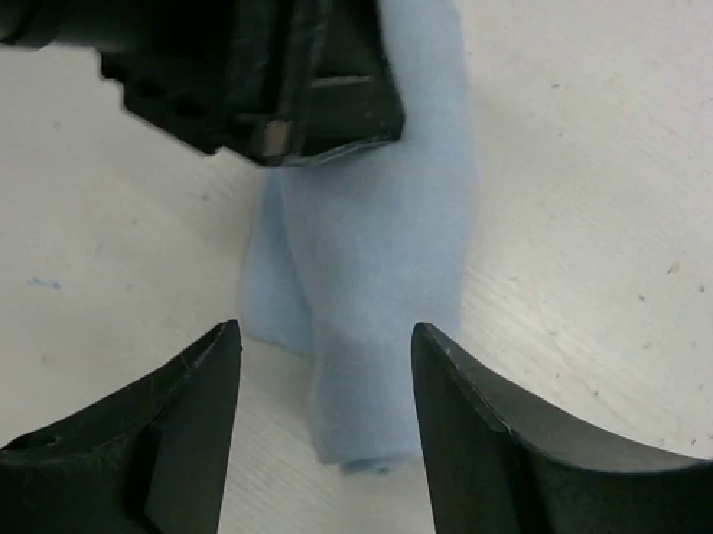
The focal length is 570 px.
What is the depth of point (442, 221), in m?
0.228
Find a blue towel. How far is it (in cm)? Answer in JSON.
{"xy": [355, 260], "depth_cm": 22.2}
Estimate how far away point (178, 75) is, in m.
0.147
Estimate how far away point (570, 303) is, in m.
0.260
